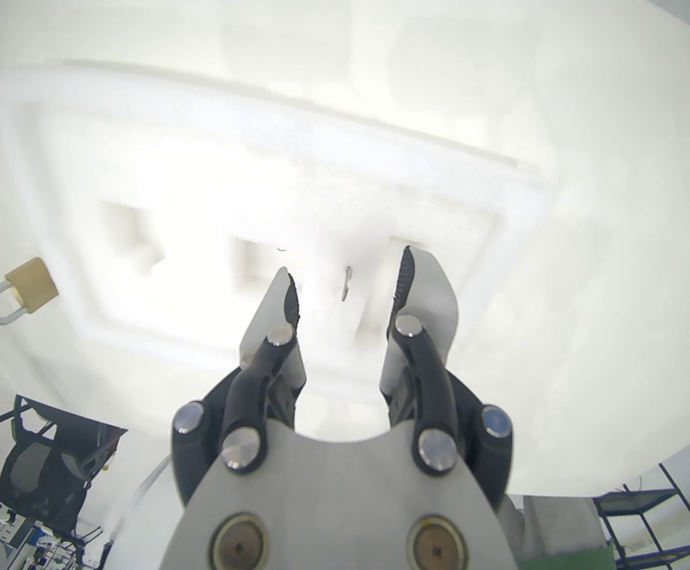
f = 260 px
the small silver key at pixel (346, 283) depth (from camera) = 17 centimeters.
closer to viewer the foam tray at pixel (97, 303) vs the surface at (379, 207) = The surface at (379, 207).
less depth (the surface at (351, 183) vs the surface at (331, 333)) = The surface at (351, 183).
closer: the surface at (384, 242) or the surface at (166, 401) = The surface at (384, 242).
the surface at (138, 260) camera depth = 18 centimeters.
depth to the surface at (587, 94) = 13 centimeters.
